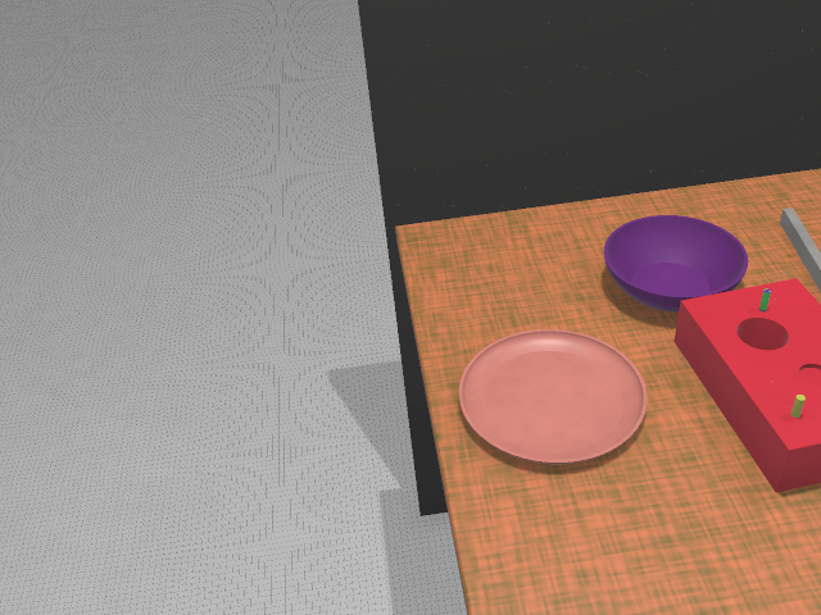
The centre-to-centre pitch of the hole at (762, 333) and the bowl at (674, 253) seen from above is 0.162 meters.
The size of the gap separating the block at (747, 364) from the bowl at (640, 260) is 0.011 meters.
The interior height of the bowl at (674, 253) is 0.047 meters.
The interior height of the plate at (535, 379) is 0.012 meters.
